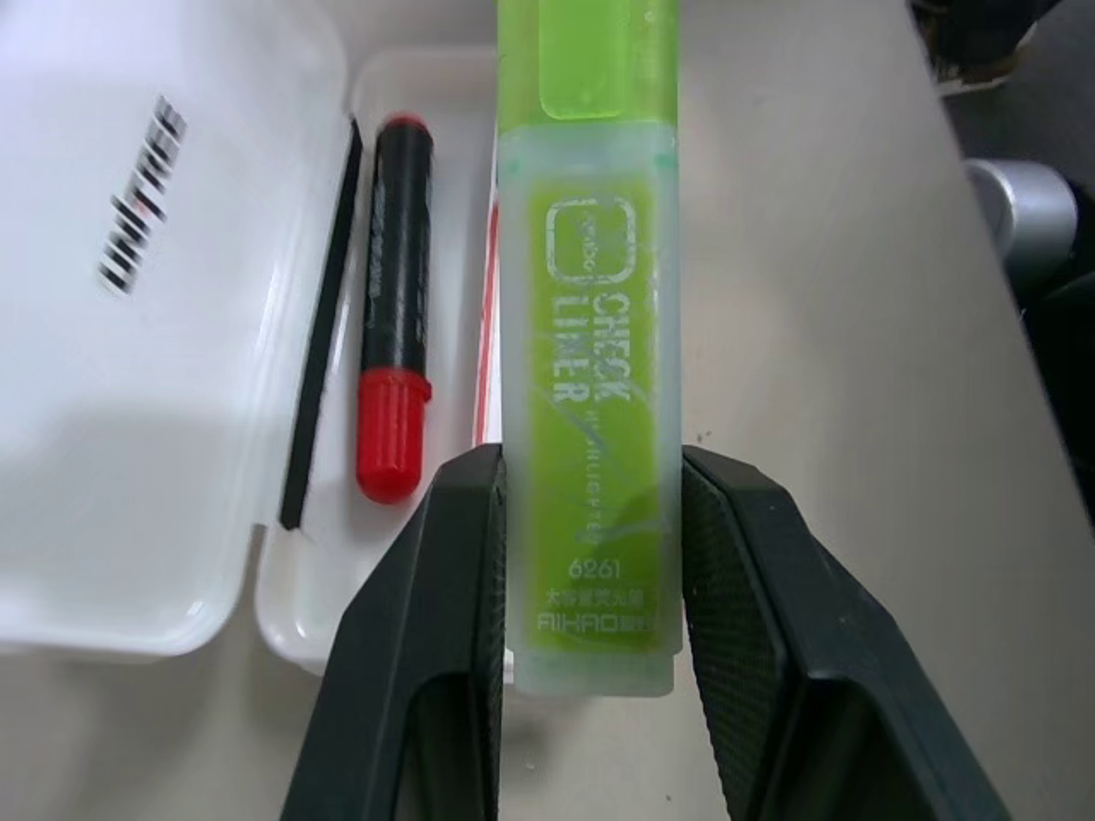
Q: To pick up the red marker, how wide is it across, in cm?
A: 1.6 centimetres or so.
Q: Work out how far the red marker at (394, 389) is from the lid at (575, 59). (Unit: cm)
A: Somewhere around 10.5 centimetres.
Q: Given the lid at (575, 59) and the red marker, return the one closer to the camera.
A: The lid is the nearer one.
